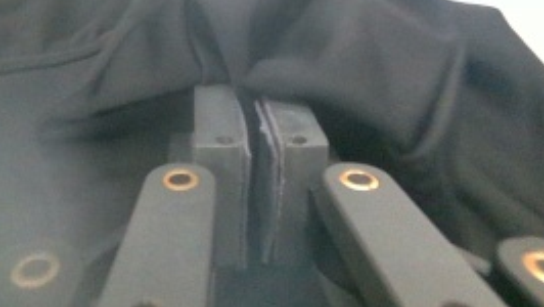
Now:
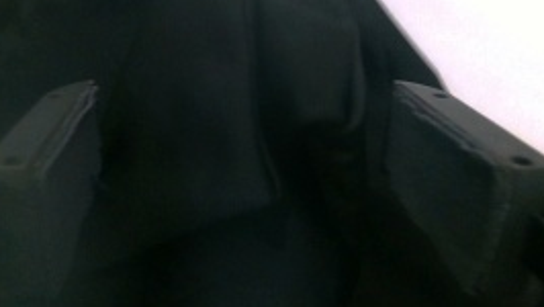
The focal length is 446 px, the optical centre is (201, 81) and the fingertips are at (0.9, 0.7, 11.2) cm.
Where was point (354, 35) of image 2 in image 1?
[458, 48]
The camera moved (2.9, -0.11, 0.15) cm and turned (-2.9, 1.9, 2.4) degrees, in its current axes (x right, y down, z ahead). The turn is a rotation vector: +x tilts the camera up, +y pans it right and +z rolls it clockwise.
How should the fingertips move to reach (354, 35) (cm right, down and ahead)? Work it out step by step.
Match in image 1: (458, 48)
Lens distortion: small
Without the rotation = (458, 48) rotated by (2.9, -1.9, -2.4) degrees = (438, 16)
Parallax in x = 438 − 354 = 84 px
Pixels from centre = 438 − 201 = 237 px
Depth = (focal length × move right − pixels from centre × move ahead) ÷ parallax = (446 × 2.9 − 237 × 0.15) ÷ 84 = (1293.4 − 35.55) ÷ 84 = 1257.85 ÷ 84 = 15.0 cm
Right of the camera = (x − centre x) × depth ÷ focal length = (354 − 201) × 15.0 ÷ 446 = 5.1 cm
Down from the camera = (y − centre y) × depth ÷ focal length = (35 − 81) × 15.0 ÷ 446 = -1.5 cm
Offset = (right, down, depth) − fingertips = (5.1, -1.5, 15.0) − (0.9, 0.7, 11.2) = (4.2, -2.2, 3.8) cm
Between the fingers? no
